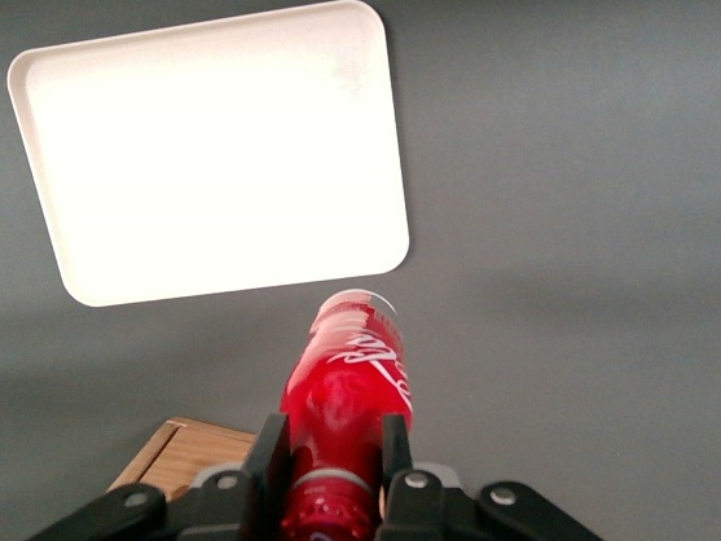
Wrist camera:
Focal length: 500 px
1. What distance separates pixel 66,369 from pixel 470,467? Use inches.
19.1 inches.
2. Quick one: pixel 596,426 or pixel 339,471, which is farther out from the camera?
Pixel 596,426.
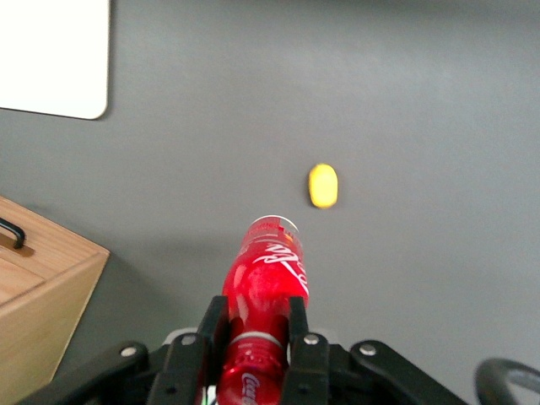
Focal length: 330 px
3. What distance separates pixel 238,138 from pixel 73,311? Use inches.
18.4 inches.
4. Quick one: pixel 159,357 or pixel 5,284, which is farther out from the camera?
Pixel 5,284.
